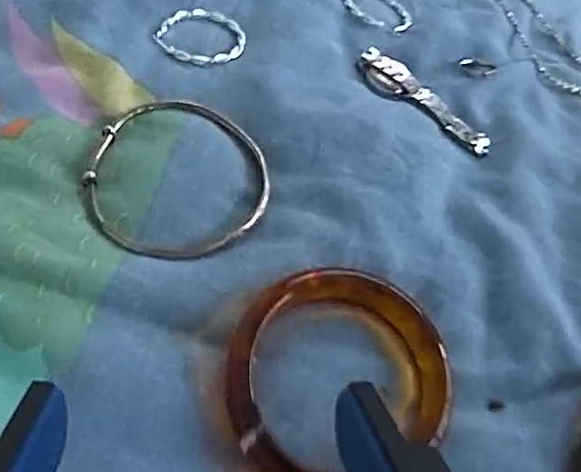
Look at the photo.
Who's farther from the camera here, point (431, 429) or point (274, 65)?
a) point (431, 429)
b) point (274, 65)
b
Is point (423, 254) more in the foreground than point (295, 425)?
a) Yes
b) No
b
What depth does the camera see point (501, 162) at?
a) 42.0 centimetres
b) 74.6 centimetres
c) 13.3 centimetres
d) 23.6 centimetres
d
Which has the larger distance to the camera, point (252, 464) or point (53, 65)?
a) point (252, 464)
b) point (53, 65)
b
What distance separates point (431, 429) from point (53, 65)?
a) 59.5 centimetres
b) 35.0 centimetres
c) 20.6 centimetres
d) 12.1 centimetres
c
